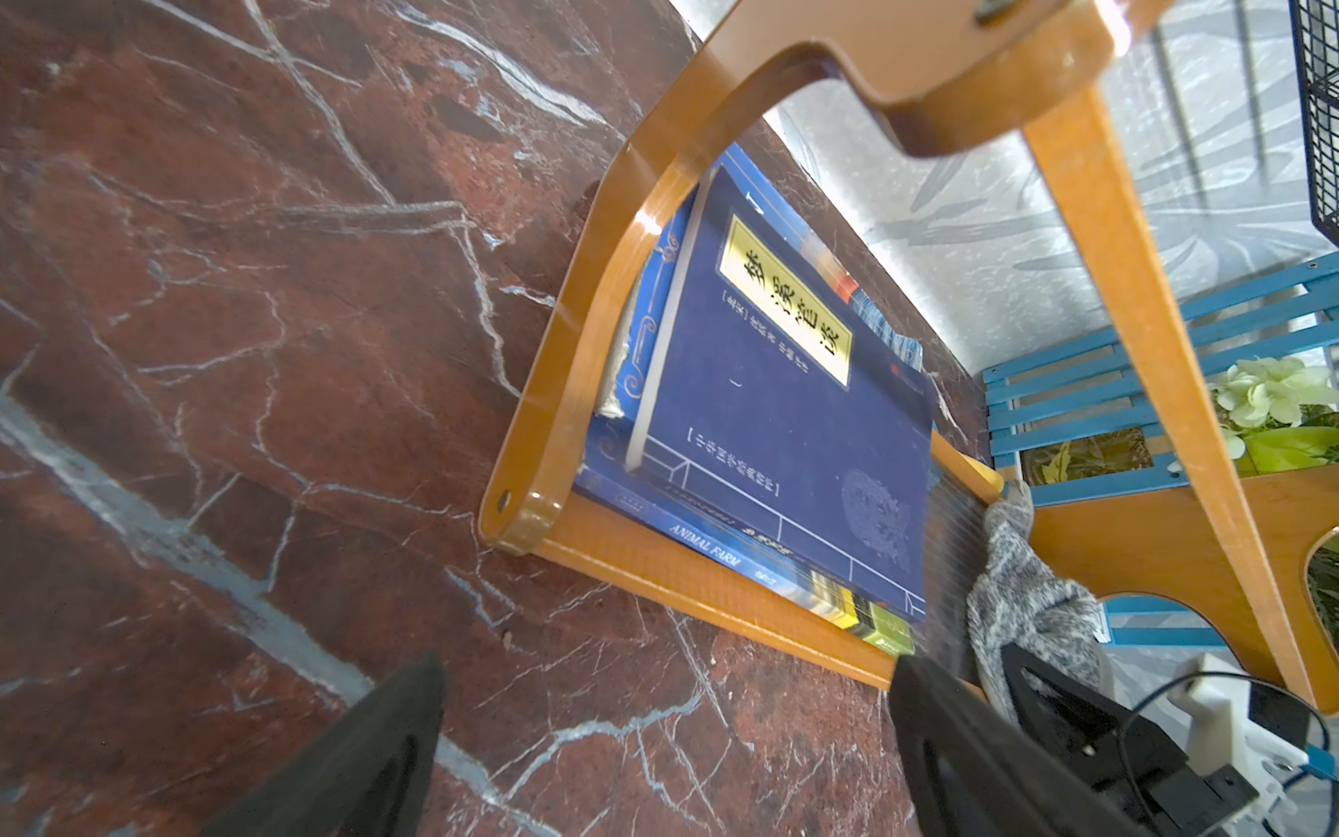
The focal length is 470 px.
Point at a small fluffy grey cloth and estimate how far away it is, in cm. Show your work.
Pixel: (1029, 608)
Endpoints: (967, 616), (1081, 585)
Size in pixels = sqrt((1081 - 967)**2 + (616 - 585)**2) = 118 px
Actual size ~ 9.7 cm
Distance from the camera = focal length * actual size / size in pixels = 470 * 9.7 / 118 = 38.6 cm
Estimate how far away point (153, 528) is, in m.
0.104
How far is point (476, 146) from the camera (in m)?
0.192
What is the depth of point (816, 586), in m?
0.188
